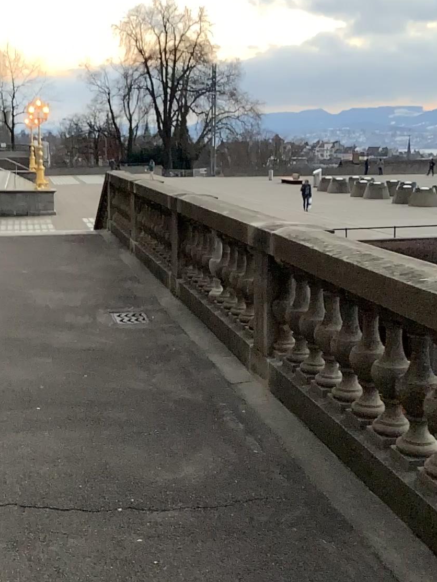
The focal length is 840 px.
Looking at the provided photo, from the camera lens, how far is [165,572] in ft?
10.4

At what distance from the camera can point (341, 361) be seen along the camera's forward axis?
4.66 meters

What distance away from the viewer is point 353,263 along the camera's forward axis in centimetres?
405

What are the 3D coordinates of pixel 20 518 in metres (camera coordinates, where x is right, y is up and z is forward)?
(-0.83, -0.96, 3.49)

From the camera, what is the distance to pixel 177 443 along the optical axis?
4.49m

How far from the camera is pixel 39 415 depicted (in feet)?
15.6

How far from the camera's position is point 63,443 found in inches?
172

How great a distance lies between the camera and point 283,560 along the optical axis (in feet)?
10.9

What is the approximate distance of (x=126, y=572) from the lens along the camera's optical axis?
3132 millimetres

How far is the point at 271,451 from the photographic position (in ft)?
14.7
